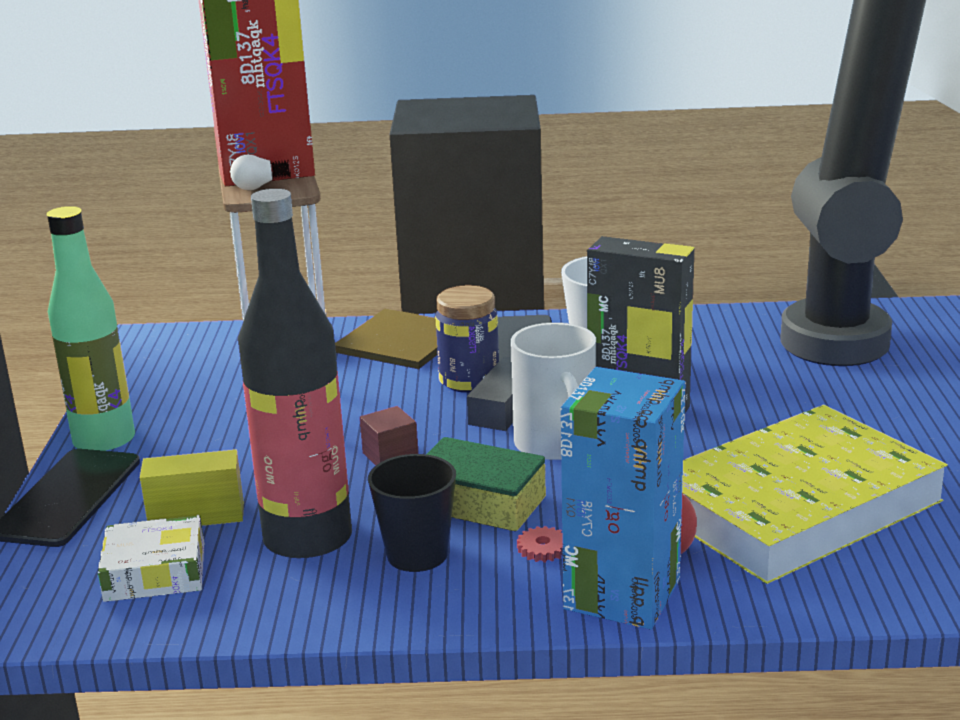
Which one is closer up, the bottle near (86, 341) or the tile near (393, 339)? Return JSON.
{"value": "bottle"}
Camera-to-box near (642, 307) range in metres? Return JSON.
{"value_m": 1.27}
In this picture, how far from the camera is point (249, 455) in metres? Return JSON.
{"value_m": 1.28}
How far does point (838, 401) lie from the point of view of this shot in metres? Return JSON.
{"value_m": 1.34}
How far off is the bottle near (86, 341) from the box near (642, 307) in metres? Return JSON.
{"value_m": 0.52}
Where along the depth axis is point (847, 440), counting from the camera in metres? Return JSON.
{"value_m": 1.19}
